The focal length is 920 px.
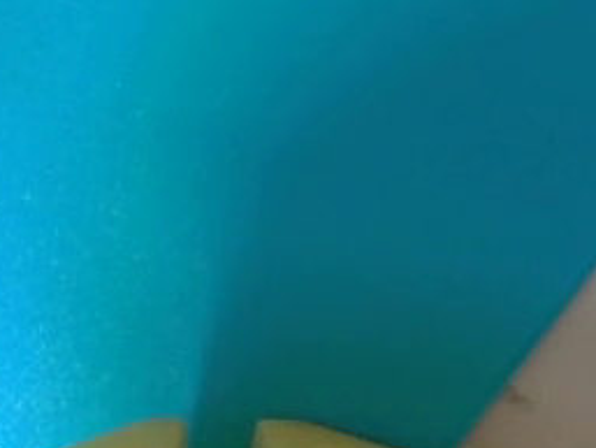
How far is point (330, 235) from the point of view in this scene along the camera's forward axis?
82 millimetres

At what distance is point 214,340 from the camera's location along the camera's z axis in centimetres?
9.1

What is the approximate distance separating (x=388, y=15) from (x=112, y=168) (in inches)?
1.26

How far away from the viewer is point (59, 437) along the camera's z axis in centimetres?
10.5

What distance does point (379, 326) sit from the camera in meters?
0.084

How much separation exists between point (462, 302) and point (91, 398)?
0.044 meters

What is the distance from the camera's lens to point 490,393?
8.3cm

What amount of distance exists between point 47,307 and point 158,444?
2.3 cm

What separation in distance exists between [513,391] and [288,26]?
0.037 m

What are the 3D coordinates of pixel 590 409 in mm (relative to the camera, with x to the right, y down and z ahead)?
(24, 15, 80)

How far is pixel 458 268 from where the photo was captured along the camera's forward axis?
0.260 feet

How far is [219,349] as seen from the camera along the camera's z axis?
92 mm

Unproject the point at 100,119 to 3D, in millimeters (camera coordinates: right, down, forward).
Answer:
(-19, -10, 87)

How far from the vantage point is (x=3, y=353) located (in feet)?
0.340

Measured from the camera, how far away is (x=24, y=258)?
9.7cm

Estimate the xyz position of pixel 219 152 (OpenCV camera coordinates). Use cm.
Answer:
(-0.7, -0.7, 8.3)
